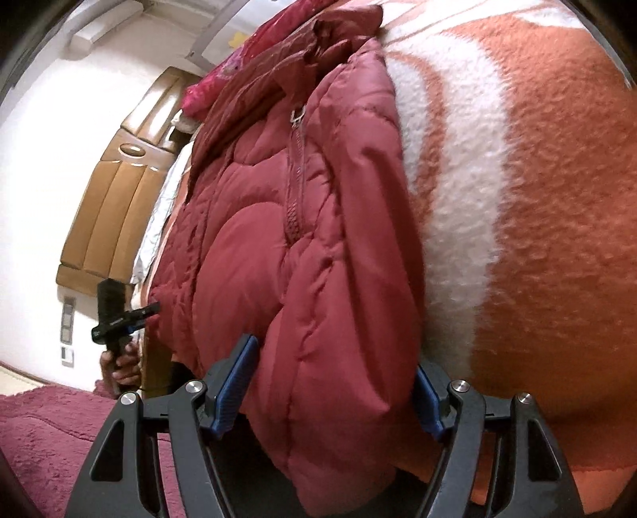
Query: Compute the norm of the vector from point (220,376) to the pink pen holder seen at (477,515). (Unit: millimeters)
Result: can't see any pink pen holder
Query: What's the range from the camera to point (360,215)? (Unit: millimeters)
Result: 94
